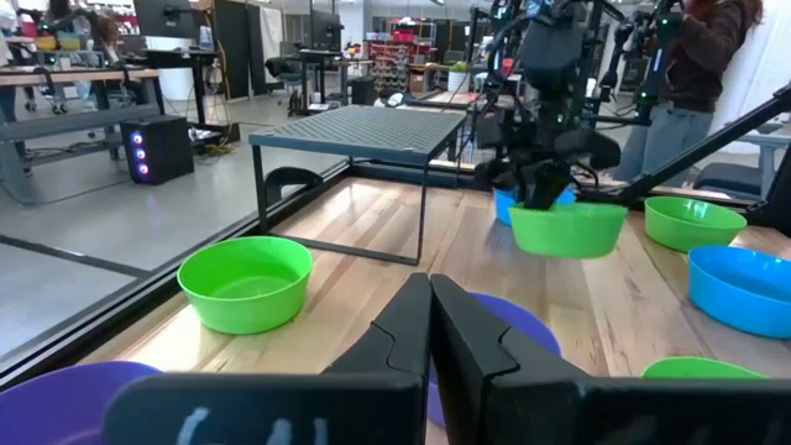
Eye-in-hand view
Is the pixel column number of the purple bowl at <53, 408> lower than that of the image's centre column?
Yes.
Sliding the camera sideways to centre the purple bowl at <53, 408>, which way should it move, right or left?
Left.
